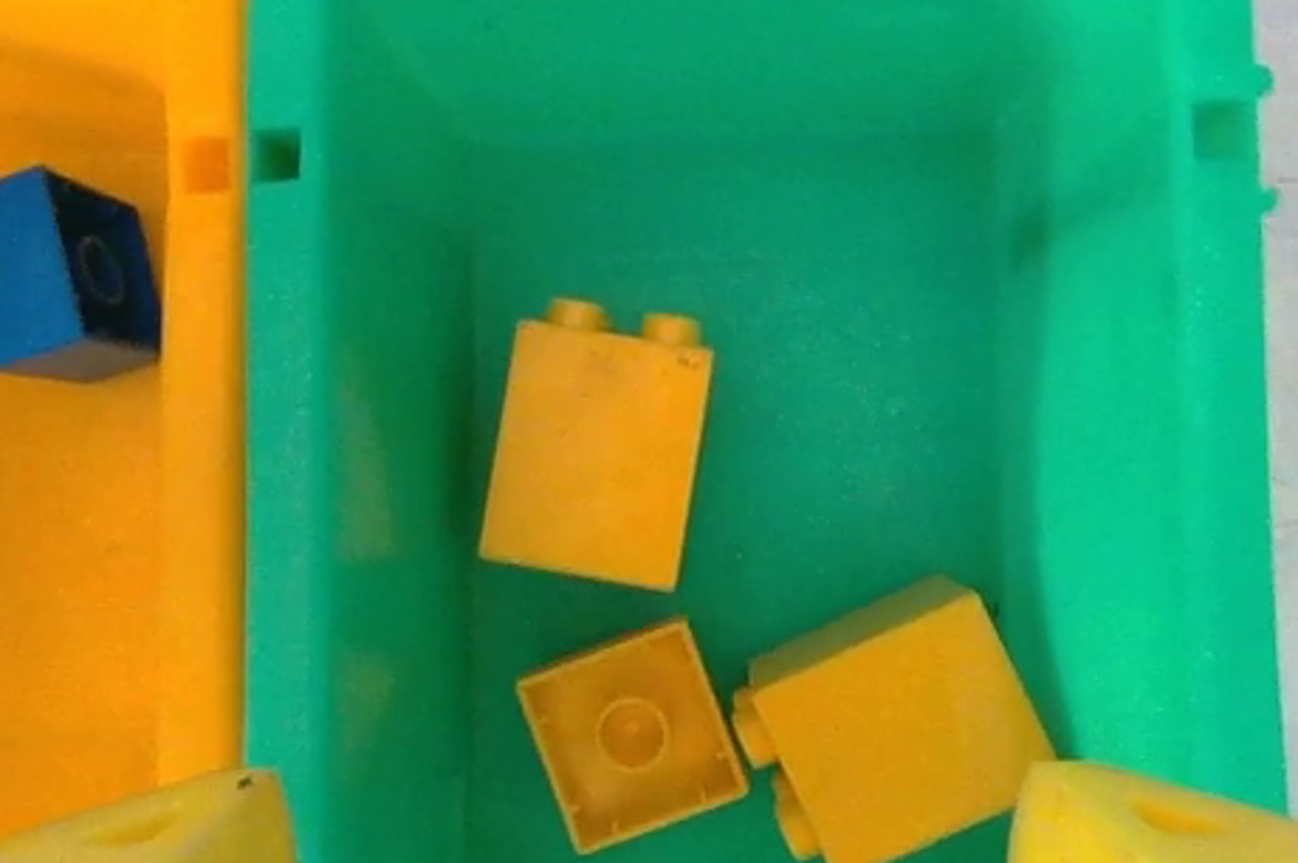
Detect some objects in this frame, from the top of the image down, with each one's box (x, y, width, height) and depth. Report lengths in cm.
- yellow toy brick: [480, 299, 234, 290], 17.3 cm
- yellow toy brick: [519, 618, 229, 237], 19.4 cm

